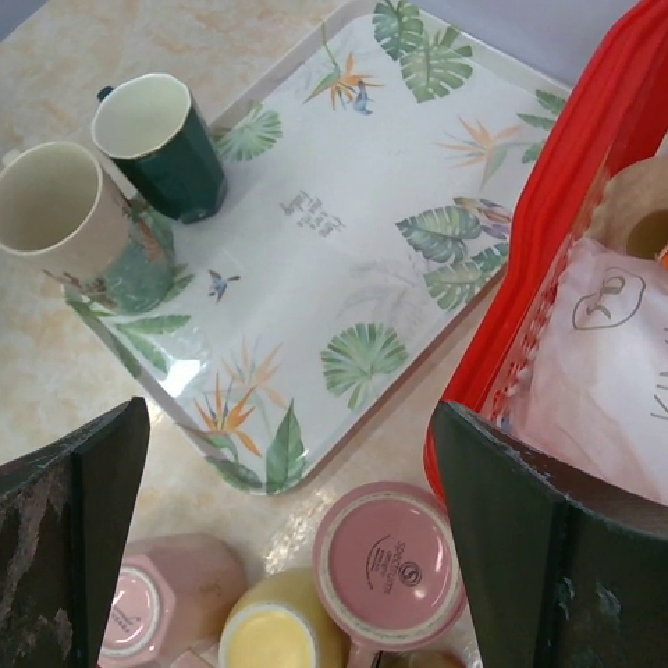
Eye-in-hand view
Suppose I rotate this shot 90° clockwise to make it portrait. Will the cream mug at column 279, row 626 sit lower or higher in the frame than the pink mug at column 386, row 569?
higher
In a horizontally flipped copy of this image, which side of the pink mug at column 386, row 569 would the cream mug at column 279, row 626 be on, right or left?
right
